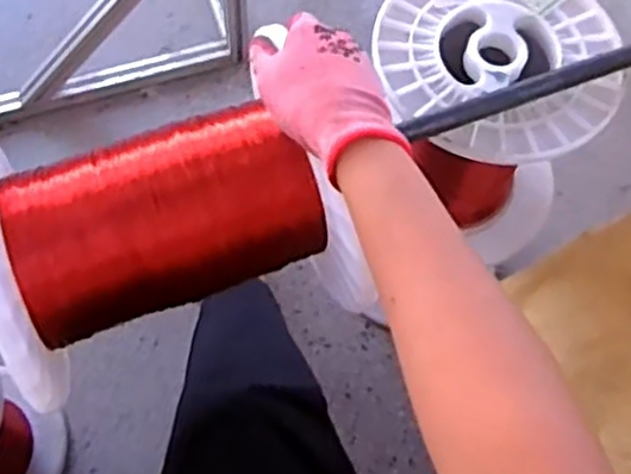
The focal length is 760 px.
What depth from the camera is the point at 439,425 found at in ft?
1.166

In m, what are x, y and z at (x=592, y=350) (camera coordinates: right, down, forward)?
(0.232, 0.092, 0.687)

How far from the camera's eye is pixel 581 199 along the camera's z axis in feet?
3.503

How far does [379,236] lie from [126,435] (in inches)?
24.63

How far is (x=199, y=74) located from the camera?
43.10 inches

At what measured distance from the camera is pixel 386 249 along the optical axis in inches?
15.11

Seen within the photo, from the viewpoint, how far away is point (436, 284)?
1.202ft

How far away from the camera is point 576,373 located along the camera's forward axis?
695mm

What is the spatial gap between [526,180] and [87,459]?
57.8 cm

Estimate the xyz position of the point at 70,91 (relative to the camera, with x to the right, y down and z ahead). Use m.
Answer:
(-0.353, -0.209, 1.056)

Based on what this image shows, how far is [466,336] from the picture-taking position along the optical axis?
352 mm

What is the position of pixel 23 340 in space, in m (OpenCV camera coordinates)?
(-0.172, 0.059, 0.448)

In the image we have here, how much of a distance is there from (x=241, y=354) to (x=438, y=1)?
0.340 metres

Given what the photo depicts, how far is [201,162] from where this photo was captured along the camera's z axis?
1.638 feet

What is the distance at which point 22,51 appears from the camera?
1.136 meters

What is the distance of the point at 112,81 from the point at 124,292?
0.653 meters
